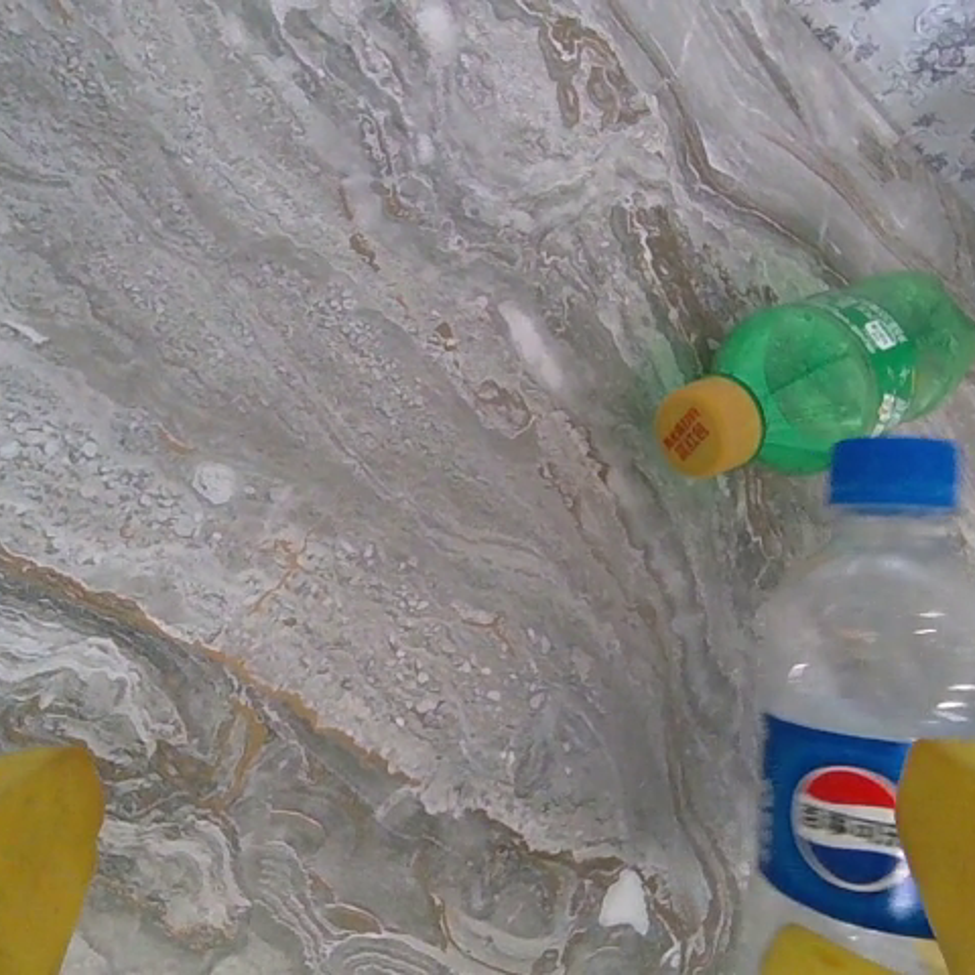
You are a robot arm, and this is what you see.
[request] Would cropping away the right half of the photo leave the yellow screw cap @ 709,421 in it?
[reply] no
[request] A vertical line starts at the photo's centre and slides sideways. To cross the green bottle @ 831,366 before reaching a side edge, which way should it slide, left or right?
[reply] right
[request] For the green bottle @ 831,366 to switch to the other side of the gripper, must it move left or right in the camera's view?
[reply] left
